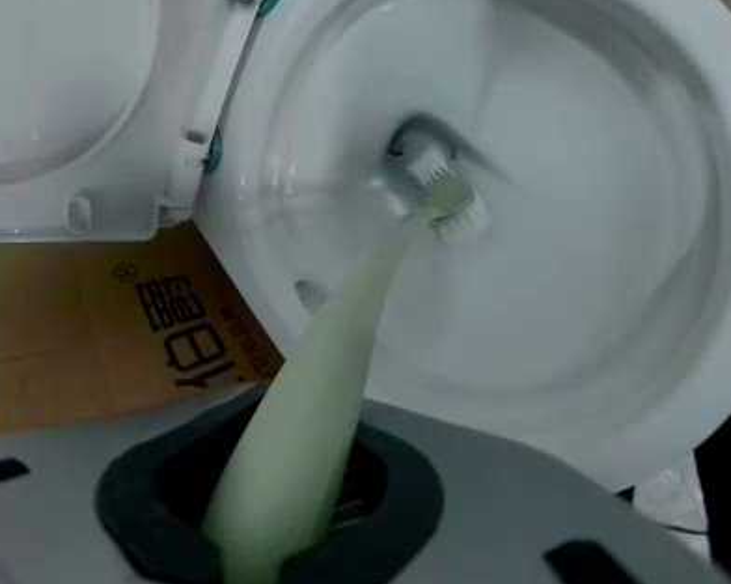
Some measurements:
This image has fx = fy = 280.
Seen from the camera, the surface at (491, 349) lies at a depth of 0.244 metres.
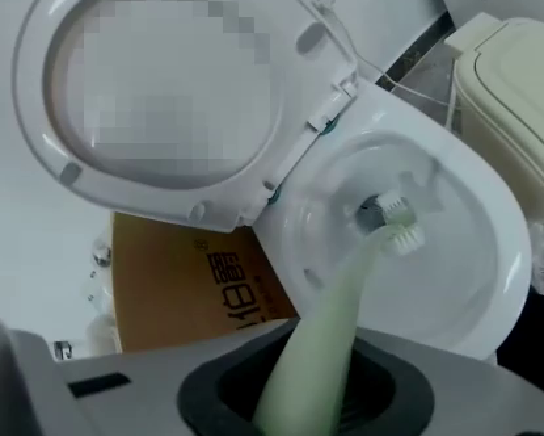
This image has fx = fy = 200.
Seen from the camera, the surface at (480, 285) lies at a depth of 0.158 metres.
